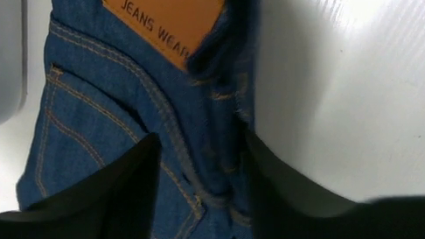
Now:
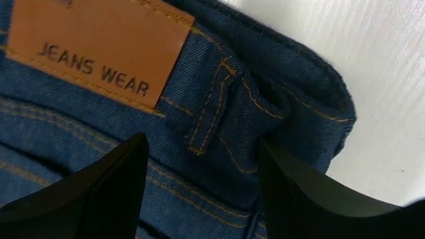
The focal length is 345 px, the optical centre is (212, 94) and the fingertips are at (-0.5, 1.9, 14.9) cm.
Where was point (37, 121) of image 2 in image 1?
[117, 64]
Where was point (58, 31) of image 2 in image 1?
out of view
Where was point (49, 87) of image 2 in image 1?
[125, 35]
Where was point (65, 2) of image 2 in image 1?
out of view
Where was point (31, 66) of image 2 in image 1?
[116, 15]
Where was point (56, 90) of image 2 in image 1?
[129, 39]
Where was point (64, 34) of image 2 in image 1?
out of view
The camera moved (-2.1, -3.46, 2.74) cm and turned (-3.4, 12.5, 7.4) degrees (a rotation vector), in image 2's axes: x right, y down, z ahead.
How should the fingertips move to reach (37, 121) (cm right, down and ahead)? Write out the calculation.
Match in image 1: (117, 64)
Lens distortion: small
Without the rotation = (117, 64) rotated by (3.4, -12.5, -7.4) degrees = (24, 58)
Shift in y = 58 − 121 = -63 px
Pixels from centre = 58 − 94 = -36 px
Depth = (focal length × move down − pixels from centre × move ahead) / shift = (345 × (-3.46) − (-36) × 2.74) / (-63) = (-1193.7 − (-98.64)) / (-63) = -1095.06 / (-63) = 17.4 cm
Right of the camera = (x − centre x) × depth / focal length = (37 − 212) × 17.4 / 345 = -8.8 cm
Down from the camera = (y − centre y) × depth / focal length = (121 − 94) × 17.4 / 345 = 1.4 cm
Offset = (right, down, depth) − fingertips = (-8.8, 1.4, 17.4) − (-0.5, 1.9, 14.9) = (-8.3, -0.5, 2.5) cm
Between the fingers? no
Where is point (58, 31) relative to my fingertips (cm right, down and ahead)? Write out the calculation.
Match in image 1: out of view, so can't triangulate
Depth ≈ 14.2 cm
Right of the camera = (x − centre x) × depth / focal length = (58 − 212) × 14.2 / 345 = -6.3 cm
Down from the camera = (y − centre y) × depth / focal length = (31 − 94) × 14.2 / 345 = -2.6 cm
Offset = (right, down, depth) − fingertips = (-6.3, -2.6, 14.2) − (-0.5, 1.9, 14.9) = (-5.8, -4.5, -0.7) cm
Between the fingers? no
